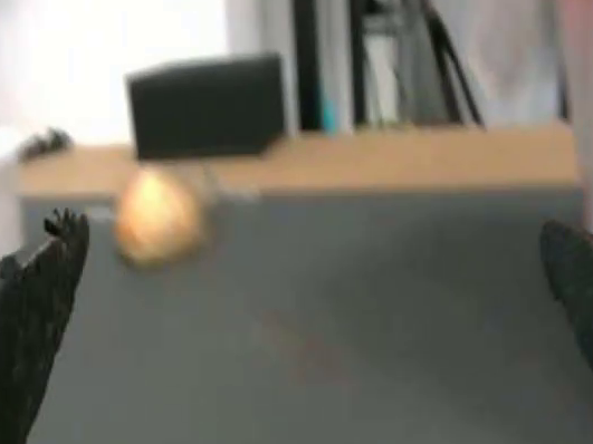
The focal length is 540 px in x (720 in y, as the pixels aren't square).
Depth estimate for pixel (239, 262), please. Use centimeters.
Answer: around 47.3 cm
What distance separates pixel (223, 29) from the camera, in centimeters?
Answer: around 85.6 cm
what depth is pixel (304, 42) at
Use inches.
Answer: around 37.8 in
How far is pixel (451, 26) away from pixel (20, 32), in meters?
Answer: around 2.305 m
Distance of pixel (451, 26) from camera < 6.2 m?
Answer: yep
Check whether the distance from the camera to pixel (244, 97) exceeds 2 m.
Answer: nope
